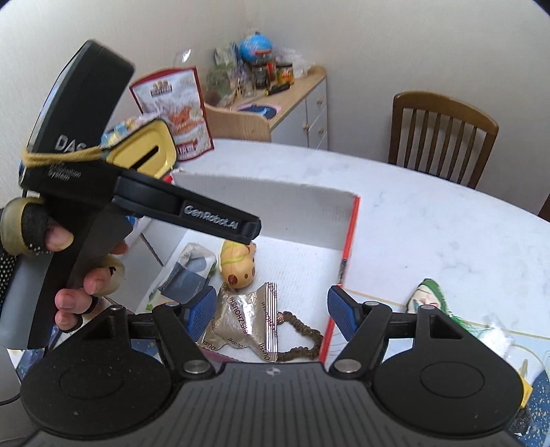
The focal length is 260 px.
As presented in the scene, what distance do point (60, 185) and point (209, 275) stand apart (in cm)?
27.9

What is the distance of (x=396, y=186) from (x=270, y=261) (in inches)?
11.04

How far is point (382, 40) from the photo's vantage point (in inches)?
28.72

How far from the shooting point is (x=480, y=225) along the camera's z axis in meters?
0.354

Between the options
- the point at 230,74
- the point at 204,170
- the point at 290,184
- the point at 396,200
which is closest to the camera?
the point at 290,184

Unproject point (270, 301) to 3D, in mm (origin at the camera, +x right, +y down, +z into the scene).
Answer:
(-2, 84, 298)

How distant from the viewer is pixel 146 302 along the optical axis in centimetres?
34.0

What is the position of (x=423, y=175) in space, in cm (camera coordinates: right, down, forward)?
(31.1, -11.1, 45.6)

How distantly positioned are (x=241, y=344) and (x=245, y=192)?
0.196 meters

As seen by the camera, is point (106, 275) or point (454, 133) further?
point (454, 133)

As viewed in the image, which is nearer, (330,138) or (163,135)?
(163,135)

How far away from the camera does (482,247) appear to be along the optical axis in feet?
1.064

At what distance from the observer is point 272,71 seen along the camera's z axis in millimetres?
816

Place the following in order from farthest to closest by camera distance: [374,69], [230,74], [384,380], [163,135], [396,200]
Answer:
[374,69]
[230,74]
[163,135]
[396,200]
[384,380]

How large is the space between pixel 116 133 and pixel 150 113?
127 millimetres

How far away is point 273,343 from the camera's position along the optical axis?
269 millimetres

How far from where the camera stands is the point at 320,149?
1.073m

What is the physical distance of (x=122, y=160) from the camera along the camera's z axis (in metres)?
0.427

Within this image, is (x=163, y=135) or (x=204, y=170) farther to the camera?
(x=204, y=170)

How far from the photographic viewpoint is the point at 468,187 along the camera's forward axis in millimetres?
859

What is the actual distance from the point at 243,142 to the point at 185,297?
1.438ft

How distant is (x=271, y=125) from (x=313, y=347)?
52.2cm

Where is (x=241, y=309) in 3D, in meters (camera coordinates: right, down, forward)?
(-0.034, 0.089, 0.278)
